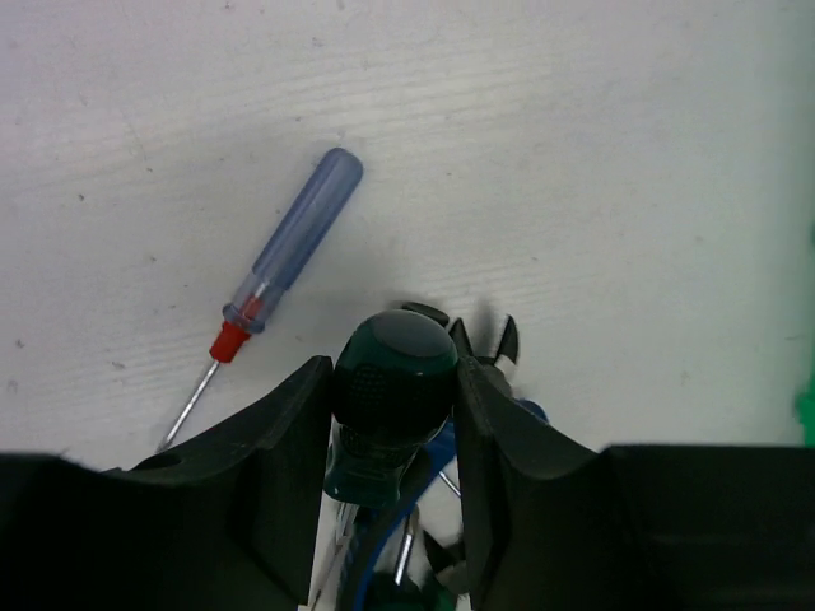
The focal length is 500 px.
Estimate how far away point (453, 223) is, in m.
0.175
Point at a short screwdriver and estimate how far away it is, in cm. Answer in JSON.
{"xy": [335, 178], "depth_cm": 15.8}
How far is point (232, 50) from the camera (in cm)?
14.5
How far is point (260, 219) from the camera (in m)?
0.160
